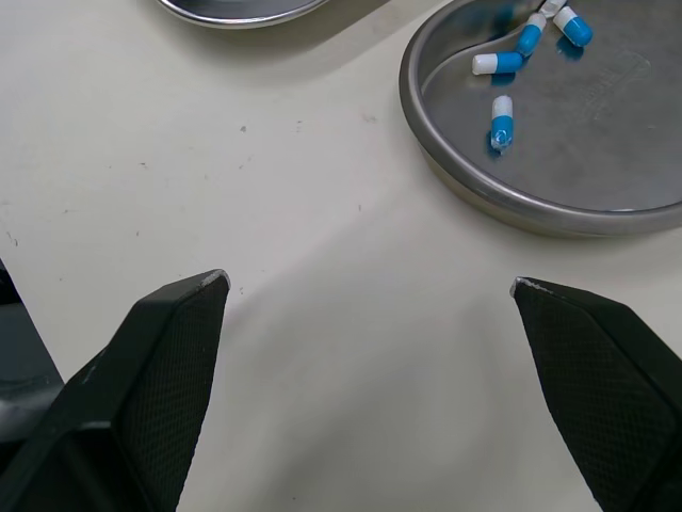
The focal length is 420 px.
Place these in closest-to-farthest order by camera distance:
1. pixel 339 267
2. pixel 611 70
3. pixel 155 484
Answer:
pixel 155 484, pixel 339 267, pixel 611 70

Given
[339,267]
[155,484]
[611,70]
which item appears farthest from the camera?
[611,70]

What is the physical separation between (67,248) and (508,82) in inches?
7.06

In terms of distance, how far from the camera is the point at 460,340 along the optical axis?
5.03 inches

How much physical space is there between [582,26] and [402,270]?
0.12 metres

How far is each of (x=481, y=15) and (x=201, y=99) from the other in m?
0.12

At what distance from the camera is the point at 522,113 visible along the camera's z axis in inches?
6.16

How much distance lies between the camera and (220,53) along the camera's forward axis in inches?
7.11

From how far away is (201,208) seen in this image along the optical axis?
15.4 cm

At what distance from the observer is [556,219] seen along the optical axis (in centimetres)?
12.0

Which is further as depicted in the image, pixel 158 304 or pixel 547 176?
pixel 547 176

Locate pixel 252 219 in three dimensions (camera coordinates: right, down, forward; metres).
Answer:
(-0.033, -0.014, 0.151)

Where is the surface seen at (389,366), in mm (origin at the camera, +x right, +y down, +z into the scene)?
(15, 33, 128)

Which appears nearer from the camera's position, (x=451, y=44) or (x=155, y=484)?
(x=155, y=484)

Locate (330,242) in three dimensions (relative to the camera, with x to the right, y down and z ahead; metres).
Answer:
(-0.004, -0.005, 0.146)

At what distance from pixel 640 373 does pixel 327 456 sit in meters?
0.09

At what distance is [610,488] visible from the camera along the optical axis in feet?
0.22

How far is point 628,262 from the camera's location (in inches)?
5.30

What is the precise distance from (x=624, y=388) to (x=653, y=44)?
0.568 feet

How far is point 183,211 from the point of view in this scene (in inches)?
6.08

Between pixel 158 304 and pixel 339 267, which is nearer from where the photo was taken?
pixel 158 304

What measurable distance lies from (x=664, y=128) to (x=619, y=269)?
0.06 meters

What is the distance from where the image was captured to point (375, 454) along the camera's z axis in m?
0.12
